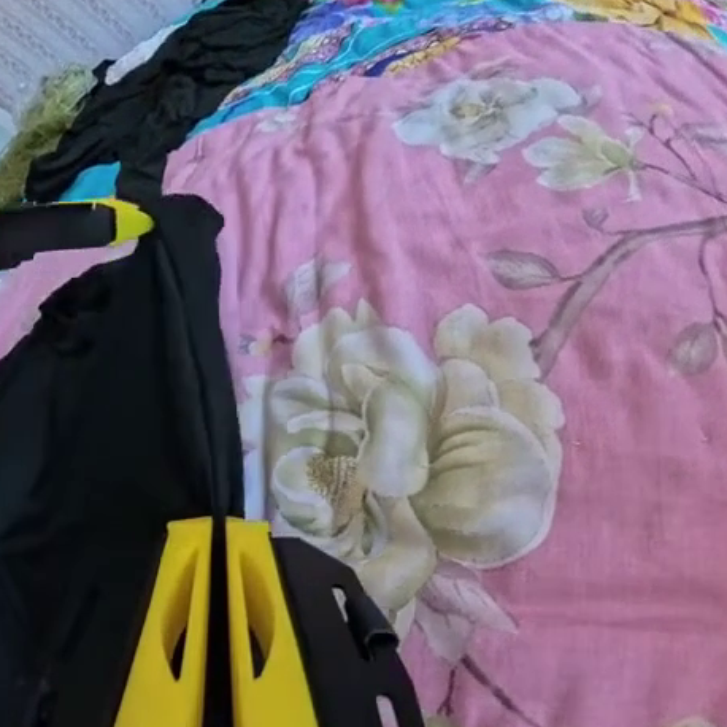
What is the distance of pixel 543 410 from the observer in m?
0.214

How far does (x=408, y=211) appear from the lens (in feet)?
1.007

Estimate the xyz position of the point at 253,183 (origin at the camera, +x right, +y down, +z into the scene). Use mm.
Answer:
(-87, -165, 394)

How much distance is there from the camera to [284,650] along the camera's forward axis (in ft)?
0.219

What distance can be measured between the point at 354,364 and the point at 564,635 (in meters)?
0.176

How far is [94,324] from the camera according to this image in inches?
14.57

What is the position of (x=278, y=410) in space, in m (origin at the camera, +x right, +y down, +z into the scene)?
(-0.052, 0.028, 0.274)

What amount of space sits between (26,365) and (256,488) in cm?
33.3

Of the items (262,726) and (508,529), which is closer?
(262,726)

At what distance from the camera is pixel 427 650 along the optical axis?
16.6 centimetres

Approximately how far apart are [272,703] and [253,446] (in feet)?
0.716

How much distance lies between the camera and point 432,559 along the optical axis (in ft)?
0.634

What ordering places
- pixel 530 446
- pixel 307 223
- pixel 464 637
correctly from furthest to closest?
pixel 307 223 → pixel 530 446 → pixel 464 637

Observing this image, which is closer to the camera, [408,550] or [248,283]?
[408,550]

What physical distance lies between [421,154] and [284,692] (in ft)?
1.147

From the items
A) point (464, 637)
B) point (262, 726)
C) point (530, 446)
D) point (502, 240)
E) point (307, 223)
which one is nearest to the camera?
point (262, 726)

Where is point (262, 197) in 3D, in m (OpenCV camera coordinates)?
(-0.076, -0.144, 0.377)

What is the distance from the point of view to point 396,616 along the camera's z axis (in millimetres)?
179

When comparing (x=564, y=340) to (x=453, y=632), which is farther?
(x=564, y=340)

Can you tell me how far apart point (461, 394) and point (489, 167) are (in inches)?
6.70

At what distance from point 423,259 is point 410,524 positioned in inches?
6.27

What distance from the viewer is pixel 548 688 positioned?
5.57 inches

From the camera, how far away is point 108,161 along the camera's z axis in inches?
26.22
